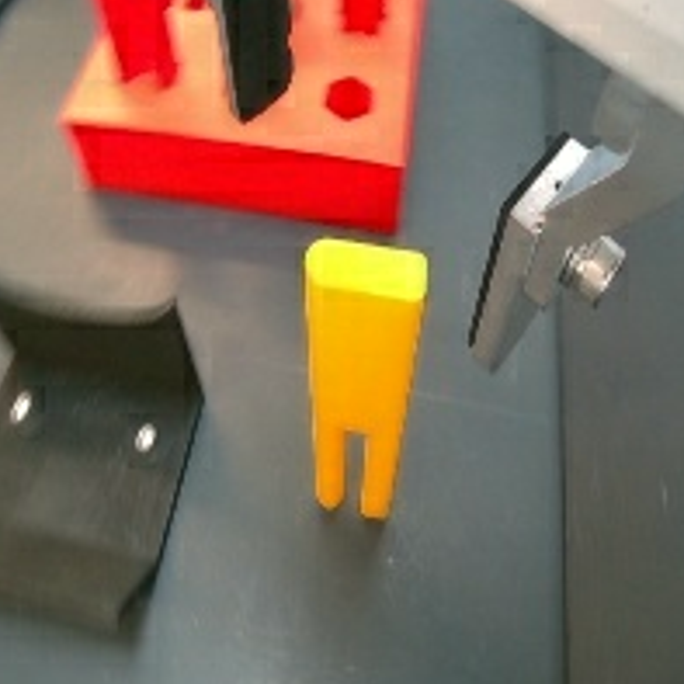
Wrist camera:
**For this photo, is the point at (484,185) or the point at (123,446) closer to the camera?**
point at (123,446)

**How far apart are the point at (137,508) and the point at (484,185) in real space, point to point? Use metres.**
0.285

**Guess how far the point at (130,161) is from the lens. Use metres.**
0.371

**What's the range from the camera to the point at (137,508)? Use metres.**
0.291

